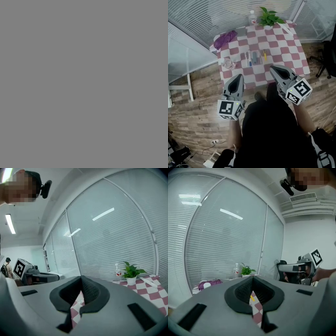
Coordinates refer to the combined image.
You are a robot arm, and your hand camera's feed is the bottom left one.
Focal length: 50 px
How far back from the lens is the surface at column 115, row 226 (metres)? Use a full sentence.

The surface at column 115, row 226 has a depth from the camera of 0.497m.

Which is the closer of the two, the surface at column 35, row 247 or the surface at column 104, row 217? Use a full sentence.

Of the surface at column 104, row 217 and the surface at column 35, row 247, the one nearer the lens is the surface at column 104, row 217.

I'd like the distance from the camera to the surface at column 40, row 254. Answer in metres. Use a full sentence.

The surface at column 40, row 254 is at a depth of 2.614m.

How far back from the lens is the surface at column 120, row 247 (metres)? Use a full sentence.

The distance between the lens and the surface at column 120, row 247 is 0.492m.

How far away does the surface at column 108, row 227 sit from the point where this was shot (metres)? Use a full sentence.

In this image, the depth of the surface at column 108, row 227 is roughly 0.547m.

camera to the surface at column 104, row 281 distance pls
Answer in metres. Use a full sentence.

Measured from the camera, the surface at column 104, row 281 is 0.077m away.

